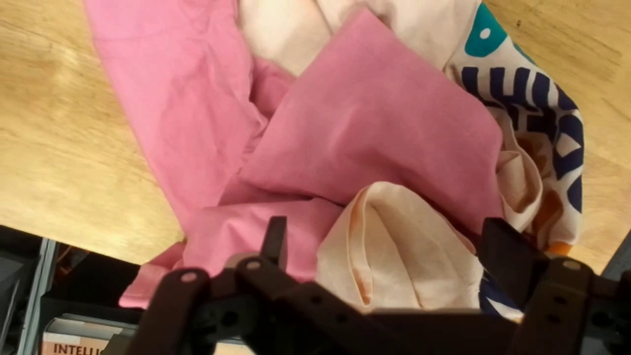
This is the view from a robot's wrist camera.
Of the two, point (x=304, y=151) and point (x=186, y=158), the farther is point (x=186, y=158).
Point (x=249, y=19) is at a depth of 25 centimetres.
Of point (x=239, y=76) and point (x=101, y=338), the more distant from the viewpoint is point (x=101, y=338).
